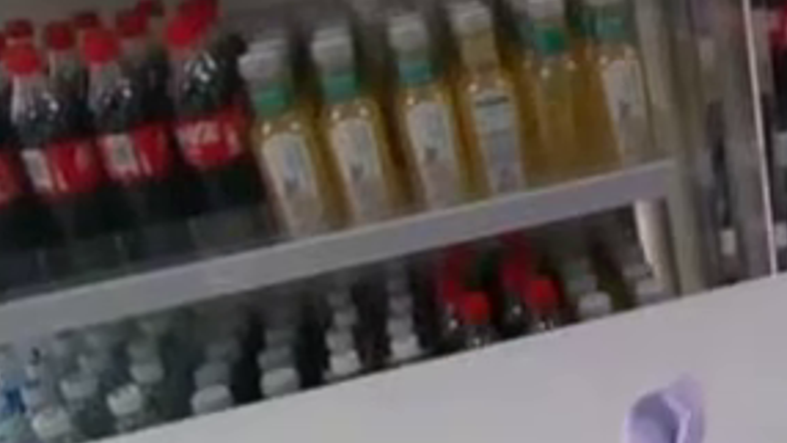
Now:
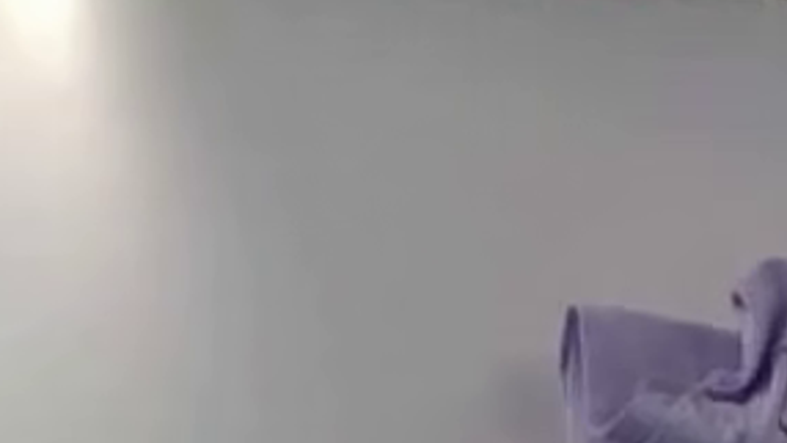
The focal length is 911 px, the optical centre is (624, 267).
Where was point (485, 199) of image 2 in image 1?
out of view
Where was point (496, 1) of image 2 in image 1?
[378, 411]
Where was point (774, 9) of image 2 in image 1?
[701, 312]
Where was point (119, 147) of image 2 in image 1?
out of view
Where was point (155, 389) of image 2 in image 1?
out of view
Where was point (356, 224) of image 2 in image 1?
out of view
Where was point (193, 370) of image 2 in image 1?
out of view
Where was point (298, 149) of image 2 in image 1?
out of view
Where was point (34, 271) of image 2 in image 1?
out of view
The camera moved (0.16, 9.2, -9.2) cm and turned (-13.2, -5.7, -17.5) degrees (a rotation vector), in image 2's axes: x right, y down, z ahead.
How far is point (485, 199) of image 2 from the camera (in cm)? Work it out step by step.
In image 1: out of view, so can't triangulate
Depth: about 35.3 cm
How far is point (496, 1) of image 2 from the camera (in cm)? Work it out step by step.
In image 1: (378, 411)
Lens distortion: small
With the camera's turn undone = (378, 411) rotated by (13.2, 5.7, 17.5) degrees = (473, 137)
Parallax in y = 137 - 1 = 136 px
Pixels from centre = 137 - 267 = -130 px
Depth = (focal length * move down - pixels from centre * move ahead) / parallax = (911 * 9.2 - (-130) * (-9.2)) / 136 = (8381.2 - 1196) / 136 = 7185.2 / 136 = 52.8 cm
